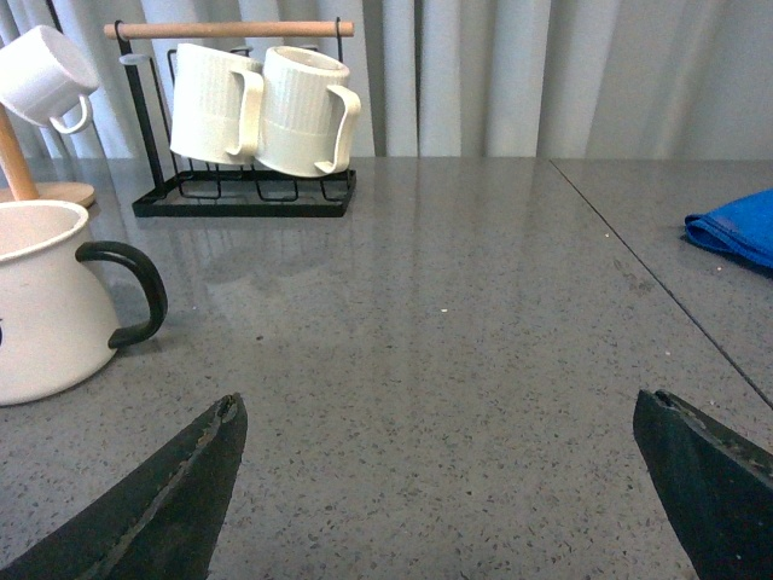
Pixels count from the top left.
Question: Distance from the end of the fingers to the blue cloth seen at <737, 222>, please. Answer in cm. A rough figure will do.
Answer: 43 cm

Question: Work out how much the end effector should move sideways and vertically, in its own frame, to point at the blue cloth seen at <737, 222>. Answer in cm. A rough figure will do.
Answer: 29 cm right, 8 cm down

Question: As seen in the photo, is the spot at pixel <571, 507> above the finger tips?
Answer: no

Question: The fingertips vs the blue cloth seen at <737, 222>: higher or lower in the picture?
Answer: lower

